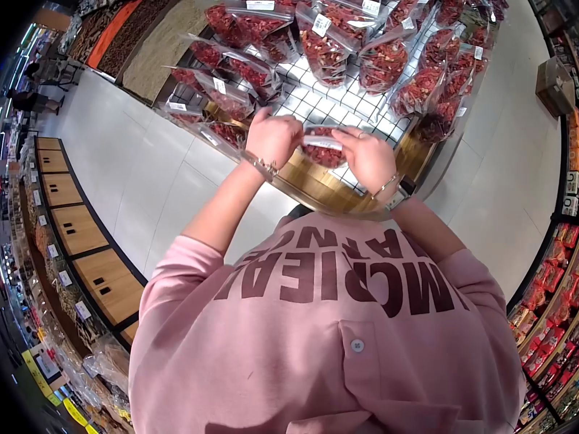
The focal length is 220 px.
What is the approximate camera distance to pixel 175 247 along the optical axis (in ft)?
0.937

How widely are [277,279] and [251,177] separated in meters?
0.163

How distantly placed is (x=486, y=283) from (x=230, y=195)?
38.4 centimetres

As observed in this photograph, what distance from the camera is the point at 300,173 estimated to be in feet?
2.127

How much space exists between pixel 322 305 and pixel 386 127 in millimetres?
487

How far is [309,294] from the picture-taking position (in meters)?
0.188

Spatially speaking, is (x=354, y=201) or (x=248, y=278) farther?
(x=354, y=201)

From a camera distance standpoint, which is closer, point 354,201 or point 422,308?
point 422,308

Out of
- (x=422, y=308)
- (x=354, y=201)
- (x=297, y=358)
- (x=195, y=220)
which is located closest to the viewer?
(x=297, y=358)

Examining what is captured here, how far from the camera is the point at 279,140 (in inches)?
11.90

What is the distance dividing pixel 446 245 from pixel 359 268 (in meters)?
0.160

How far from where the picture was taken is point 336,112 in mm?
520

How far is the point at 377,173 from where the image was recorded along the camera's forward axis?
0.299 m

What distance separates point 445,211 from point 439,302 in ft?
4.527

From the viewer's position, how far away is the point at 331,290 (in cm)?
18.3

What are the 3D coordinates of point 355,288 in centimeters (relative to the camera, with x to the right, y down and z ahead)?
(5.6, 6.3, 18.1)

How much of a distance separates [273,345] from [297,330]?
0.023m

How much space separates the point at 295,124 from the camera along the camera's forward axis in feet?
1.016

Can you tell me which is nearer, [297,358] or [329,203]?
[297,358]

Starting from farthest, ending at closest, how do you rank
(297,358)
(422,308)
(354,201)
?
(354,201) → (422,308) → (297,358)

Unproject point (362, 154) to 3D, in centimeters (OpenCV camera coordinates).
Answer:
(10.2, -8.9, 29.5)

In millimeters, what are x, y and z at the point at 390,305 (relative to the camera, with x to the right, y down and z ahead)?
(95, 86, 185)

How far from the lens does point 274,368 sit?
0.454 ft
